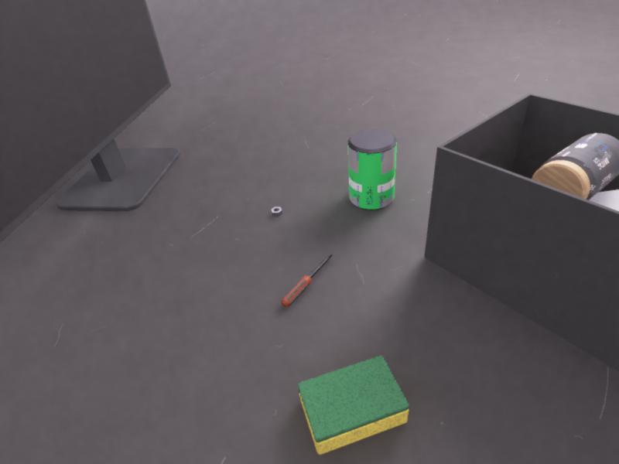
Check the photo: how much farther is the monitor seen at x=76, y=105 than the jar seen at x=583, y=166?
=> 25.5 cm
Check the photo: how much farther is the screwdriver seen at x=301, y=285 than the sponge seen at x=352, y=404?
=> 14.9 cm
Check the photo: how much farther is point x=212, y=128 than point x=509, y=192?
=> 54.9 cm
Check the photo: how much farther is point x=165, y=104 than point x=560, y=125?
=> 57.8 cm
